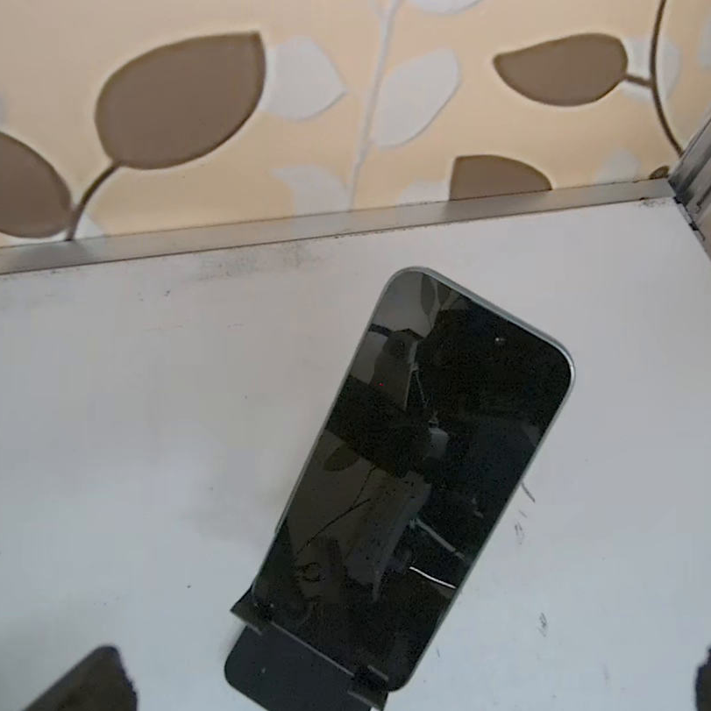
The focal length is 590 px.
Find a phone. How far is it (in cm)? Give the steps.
Pixel: (457, 385)
Opposite edges: (302, 469), (476, 560)
Span in pixels = √((476 − 302)² + (560 − 469)²) = 196 px
Actual span ≈ 7.1 cm
Depth = focal length × actual span ÷ span in pixels = 590 × 7.1 ÷ 196 = 21.4 cm
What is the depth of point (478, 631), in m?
0.310
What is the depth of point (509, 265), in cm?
44.0
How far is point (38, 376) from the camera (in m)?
0.333
